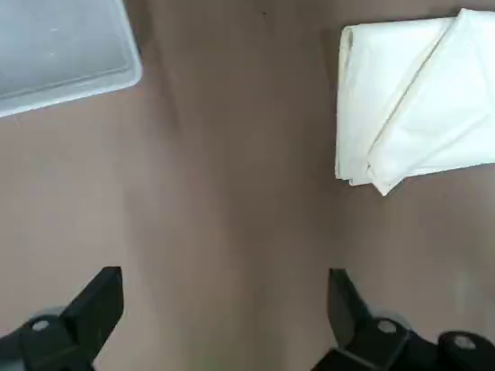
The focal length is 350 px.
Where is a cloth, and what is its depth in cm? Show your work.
Location: (434, 100)
Opposite edges: (434, 19), (434, 172)
Size in pixels = 172 - 19 = 153 px
Physical size ~ 24.2 cm
Distance from the camera = focal length * physical size / size in pixels = 350 * 24.2 / 153 = 55.4 cm
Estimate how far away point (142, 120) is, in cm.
45.2
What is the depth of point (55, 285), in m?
0.48
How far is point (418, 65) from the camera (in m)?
0.52
